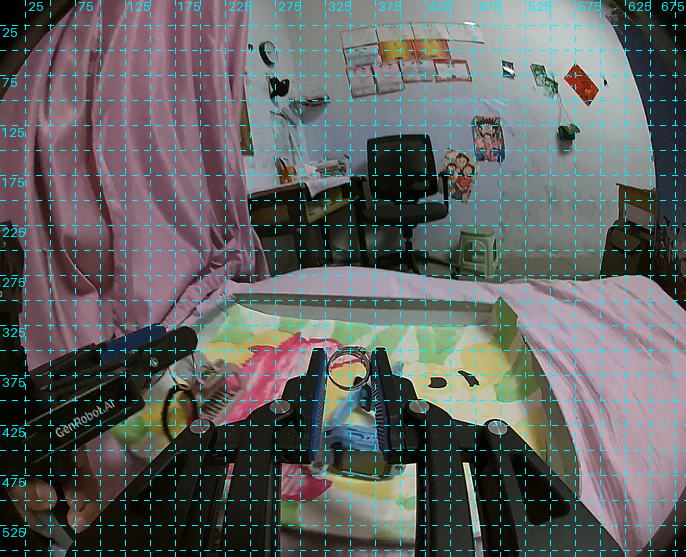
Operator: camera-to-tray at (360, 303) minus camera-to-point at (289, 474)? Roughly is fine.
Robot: 17 cm
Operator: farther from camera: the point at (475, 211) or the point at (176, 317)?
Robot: the point at (475, 211)
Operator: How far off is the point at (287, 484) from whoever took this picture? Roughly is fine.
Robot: 13 cm
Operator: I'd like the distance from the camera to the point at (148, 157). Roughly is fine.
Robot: 53 cm
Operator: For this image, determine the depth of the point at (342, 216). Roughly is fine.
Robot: 199 cm
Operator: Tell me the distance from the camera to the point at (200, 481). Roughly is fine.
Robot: 4 cm
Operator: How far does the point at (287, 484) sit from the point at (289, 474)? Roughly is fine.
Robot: 1 cm
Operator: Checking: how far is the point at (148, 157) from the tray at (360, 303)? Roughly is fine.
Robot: 74 cm
